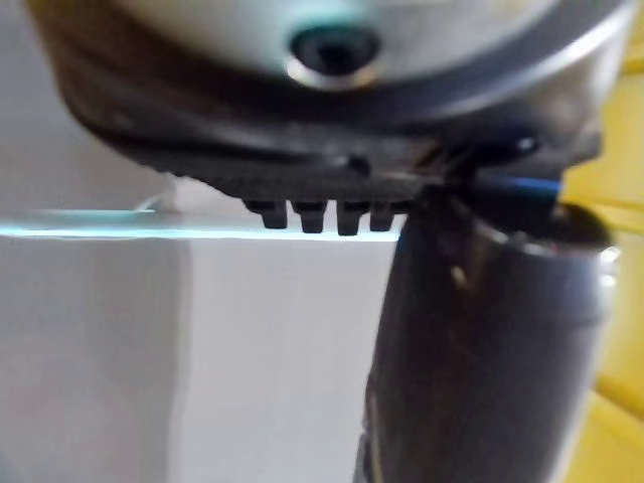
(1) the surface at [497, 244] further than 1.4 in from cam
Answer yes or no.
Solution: Yes
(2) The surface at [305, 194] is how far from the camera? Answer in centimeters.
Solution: 7.7 cm
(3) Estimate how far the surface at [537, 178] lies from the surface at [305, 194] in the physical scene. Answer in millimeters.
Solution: 50 mm
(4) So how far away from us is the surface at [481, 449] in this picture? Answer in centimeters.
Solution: 5.6 cm
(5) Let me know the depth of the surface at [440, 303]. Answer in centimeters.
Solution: 5.8 cm
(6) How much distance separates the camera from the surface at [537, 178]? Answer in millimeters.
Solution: 55 mm
